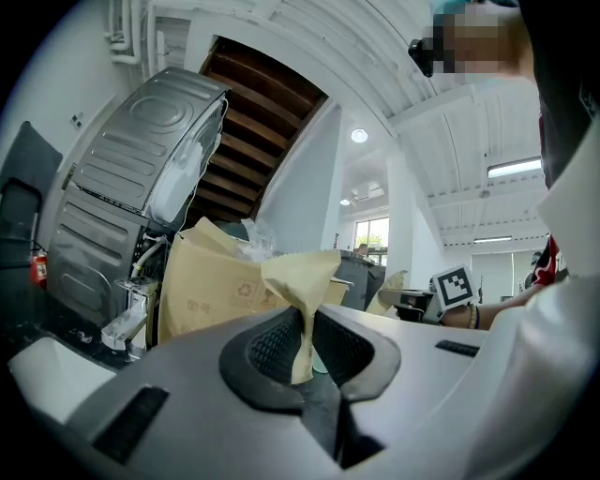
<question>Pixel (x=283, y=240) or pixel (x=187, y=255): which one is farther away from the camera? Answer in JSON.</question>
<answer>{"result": "pixel (x=283, y=240)"}</answer>
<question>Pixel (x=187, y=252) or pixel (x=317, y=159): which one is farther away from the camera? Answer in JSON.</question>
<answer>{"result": "pixel (x=317, y=159)"}</answer>
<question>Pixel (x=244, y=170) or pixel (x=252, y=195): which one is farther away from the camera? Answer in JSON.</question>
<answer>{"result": "pixel (x=252, y=195)"}</answer>
